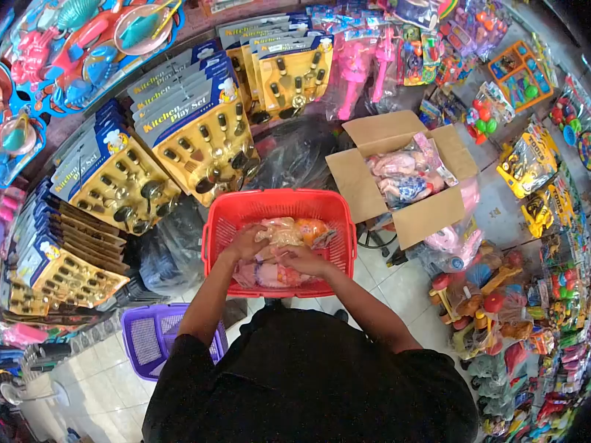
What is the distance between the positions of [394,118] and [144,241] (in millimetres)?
1317

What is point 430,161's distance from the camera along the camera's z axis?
2.600 feet

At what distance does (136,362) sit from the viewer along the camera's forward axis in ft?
1.881

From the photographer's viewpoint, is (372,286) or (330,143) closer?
(330,143)

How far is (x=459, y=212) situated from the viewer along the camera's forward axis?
770mm

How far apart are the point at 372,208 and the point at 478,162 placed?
1.017 metres

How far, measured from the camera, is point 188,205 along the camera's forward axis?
1.080 m

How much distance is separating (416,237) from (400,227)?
0.298 feet

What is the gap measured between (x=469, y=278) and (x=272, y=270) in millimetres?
1279

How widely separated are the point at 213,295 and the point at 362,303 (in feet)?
1.043

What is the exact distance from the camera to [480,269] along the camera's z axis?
43.42 inches

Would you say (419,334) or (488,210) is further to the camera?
(419,334)

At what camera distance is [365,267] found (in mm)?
1450

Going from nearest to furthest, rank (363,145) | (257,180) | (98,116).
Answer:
(98,116)
(363,145)
(257,180)

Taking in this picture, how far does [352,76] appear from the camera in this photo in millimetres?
618

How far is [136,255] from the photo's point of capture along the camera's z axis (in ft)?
3.134

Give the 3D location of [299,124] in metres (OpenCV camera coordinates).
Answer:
(0.026, -0.522, 1.145)

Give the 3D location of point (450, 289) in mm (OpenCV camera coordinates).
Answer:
(1012, 427, 1174)

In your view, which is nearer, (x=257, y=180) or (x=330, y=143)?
(x=257, y=180)

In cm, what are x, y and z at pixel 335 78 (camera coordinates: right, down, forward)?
(16.5, -56.0, 75.4)

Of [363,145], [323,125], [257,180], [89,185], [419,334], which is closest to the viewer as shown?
[89,185]

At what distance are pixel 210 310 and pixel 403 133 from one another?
36.09 inches

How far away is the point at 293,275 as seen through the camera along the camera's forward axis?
713 mm
